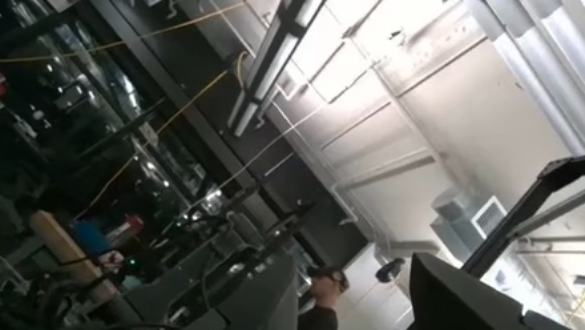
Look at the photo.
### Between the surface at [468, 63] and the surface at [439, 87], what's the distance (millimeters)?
313 mm.

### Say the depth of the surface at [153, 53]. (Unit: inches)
191.5 in.

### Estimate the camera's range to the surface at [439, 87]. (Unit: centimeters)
276.6 cm.

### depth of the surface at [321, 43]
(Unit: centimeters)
345.3 cm.

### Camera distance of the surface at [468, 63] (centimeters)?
247.5 cm.

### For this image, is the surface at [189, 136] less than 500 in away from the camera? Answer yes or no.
Yes.

